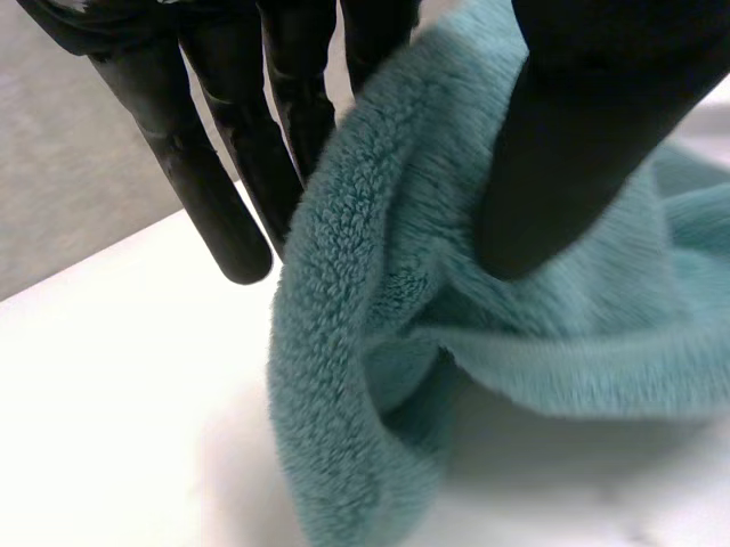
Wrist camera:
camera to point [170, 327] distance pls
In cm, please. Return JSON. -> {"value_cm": 45.3}
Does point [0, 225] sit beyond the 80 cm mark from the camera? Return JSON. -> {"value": false}
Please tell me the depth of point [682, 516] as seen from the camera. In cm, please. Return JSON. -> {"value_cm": 22.2}
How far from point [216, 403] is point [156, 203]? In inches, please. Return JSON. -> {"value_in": 16.1}
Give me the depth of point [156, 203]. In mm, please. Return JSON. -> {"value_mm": 656}
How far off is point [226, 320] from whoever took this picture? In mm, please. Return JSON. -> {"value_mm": 445}
